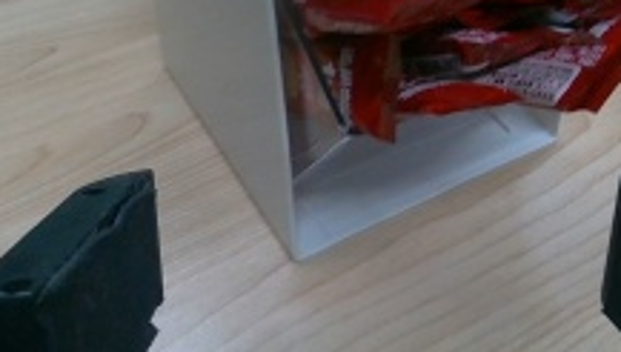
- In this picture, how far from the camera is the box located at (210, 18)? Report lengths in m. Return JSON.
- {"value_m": 0.213}
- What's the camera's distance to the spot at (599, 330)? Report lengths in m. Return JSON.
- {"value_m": 0.218}
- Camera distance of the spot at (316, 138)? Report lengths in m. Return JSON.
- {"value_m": 0.192}
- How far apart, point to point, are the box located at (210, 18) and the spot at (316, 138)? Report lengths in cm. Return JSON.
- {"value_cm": 5.9}
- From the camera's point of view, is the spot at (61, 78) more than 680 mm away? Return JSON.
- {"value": false}
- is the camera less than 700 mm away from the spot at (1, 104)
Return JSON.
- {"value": true}
